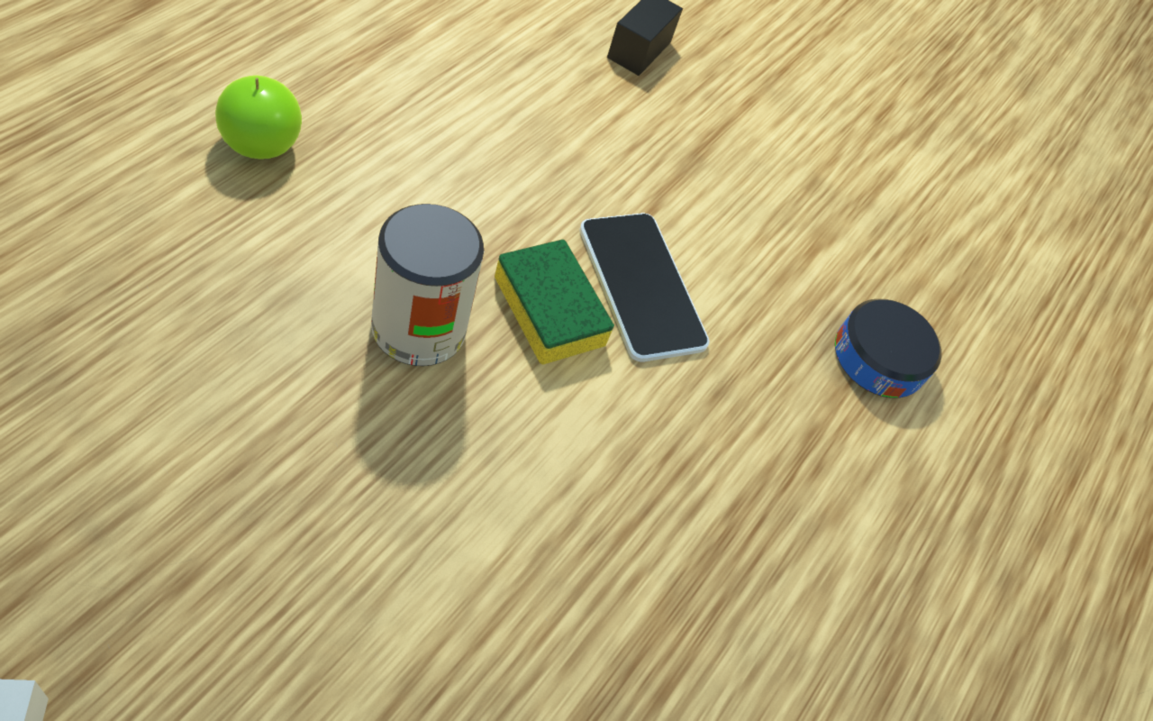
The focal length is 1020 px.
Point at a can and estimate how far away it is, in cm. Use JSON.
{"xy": [425, 283], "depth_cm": 69.4}
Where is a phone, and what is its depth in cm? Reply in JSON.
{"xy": [643, 287], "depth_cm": 86.3}
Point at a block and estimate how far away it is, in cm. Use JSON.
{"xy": [644, 33], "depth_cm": 99.5}
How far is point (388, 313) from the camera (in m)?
0.735
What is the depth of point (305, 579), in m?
0.672
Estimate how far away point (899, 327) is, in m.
0.865
